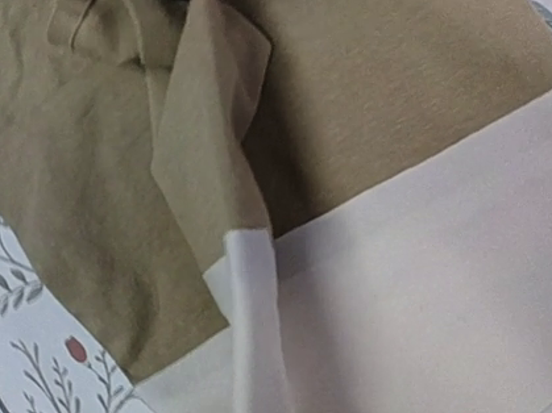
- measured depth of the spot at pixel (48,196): 0.12 m.
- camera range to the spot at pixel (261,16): 0.11 m.
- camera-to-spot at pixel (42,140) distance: 0.12 m.
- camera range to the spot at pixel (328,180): 0.11 m.
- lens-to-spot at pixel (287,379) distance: 0.10 m.
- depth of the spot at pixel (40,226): 0.12 m.
